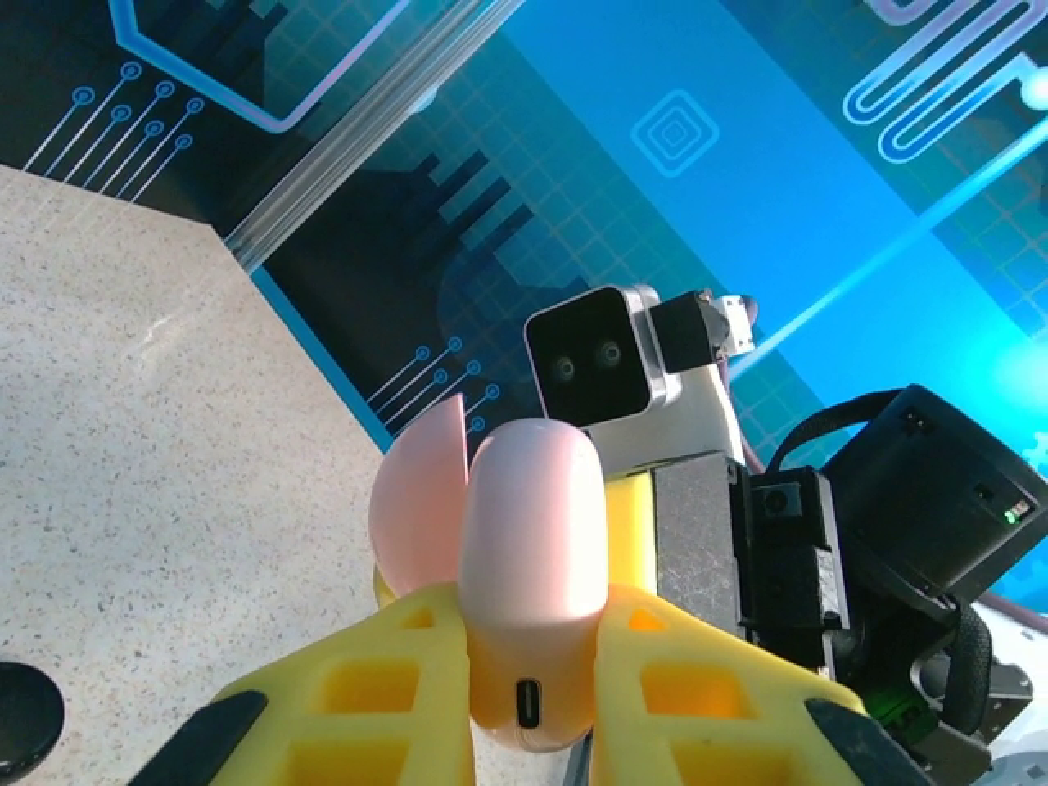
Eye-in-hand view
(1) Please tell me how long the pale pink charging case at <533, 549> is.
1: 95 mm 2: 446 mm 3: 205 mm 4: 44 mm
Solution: 4
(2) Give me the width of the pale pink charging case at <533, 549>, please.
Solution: 19 mm
